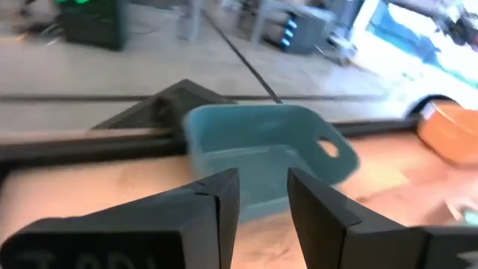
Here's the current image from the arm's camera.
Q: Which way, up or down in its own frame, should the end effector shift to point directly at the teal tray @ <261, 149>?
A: down
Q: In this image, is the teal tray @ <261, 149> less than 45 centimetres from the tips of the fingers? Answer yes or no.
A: yes
